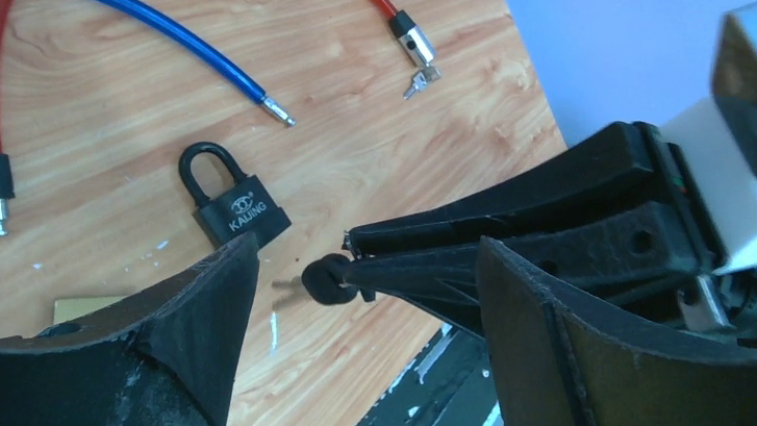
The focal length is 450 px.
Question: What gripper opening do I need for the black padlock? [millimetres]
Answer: 51mm

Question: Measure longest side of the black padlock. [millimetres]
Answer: 86mm

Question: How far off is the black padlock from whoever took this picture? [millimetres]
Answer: 318mm

